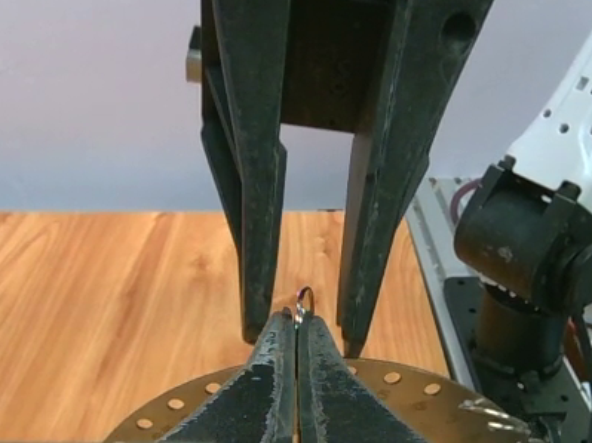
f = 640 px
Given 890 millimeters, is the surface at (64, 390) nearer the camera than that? Yes
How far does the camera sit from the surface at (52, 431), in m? 0.423 meters
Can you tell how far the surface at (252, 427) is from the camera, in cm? 8.2 centimeters
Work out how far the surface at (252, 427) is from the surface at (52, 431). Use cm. 39.3 centimeters
